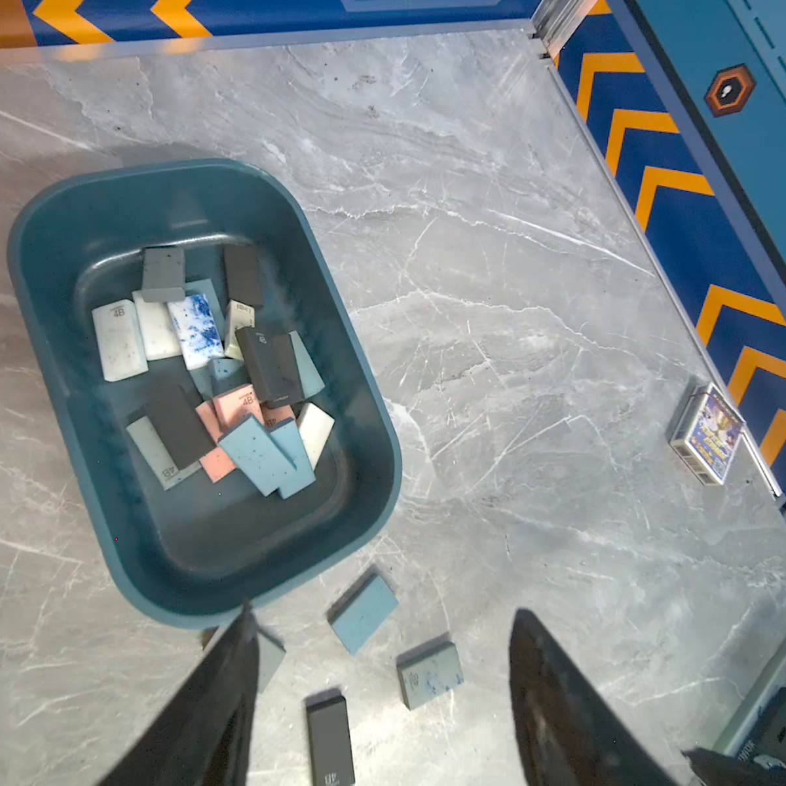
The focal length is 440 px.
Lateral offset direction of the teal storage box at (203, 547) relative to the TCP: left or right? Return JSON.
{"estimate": "left"}
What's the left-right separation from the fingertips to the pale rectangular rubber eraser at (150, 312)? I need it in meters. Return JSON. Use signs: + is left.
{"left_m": 0.157}
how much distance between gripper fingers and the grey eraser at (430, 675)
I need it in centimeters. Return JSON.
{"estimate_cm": 25.5}
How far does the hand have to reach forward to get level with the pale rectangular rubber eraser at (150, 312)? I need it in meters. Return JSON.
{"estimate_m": 0.220}
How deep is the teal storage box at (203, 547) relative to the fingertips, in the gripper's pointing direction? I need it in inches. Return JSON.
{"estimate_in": 5.7}
